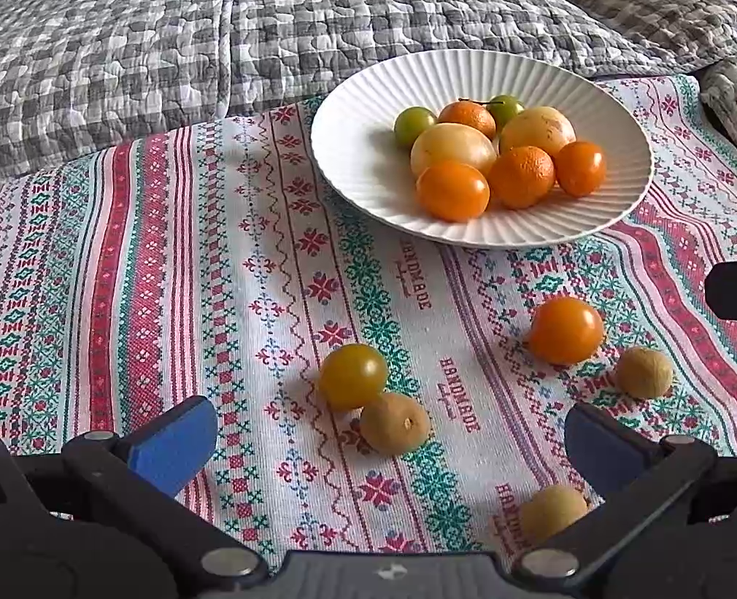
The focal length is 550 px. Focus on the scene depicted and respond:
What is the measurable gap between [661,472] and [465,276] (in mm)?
208

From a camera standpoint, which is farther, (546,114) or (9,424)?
(546,114)

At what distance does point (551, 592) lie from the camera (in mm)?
57

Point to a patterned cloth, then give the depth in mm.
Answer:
[41, 290], 297 mm

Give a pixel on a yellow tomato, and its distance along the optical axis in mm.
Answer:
[353, 375], 236 mm

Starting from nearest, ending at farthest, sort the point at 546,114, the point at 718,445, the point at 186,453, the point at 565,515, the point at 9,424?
the point at 186,453 < the point at 565,515 < the point at 718,445 < the point at 9,424 < the point at 546,114

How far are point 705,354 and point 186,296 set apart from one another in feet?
0.931

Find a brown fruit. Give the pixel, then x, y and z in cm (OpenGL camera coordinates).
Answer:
(395, 422), at (1.1, -5.1, -22.0)

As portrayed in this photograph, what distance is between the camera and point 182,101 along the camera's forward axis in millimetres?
377

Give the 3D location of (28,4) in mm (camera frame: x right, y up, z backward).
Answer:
(-479, 401, -562)

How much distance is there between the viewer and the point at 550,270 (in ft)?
0.932

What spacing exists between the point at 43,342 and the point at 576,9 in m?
0.523

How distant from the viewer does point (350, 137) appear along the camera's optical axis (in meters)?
0.337

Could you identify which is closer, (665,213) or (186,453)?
(186,453)

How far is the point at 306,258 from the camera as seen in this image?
29.7 centimetres

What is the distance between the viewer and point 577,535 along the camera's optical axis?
0.218ft

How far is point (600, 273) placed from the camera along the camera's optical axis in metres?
0.284

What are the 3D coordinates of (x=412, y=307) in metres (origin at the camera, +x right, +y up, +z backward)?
(0.023, -0.004, -0.281)

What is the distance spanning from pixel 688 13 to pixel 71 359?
1.918 feet

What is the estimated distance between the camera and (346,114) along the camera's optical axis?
34.8cm
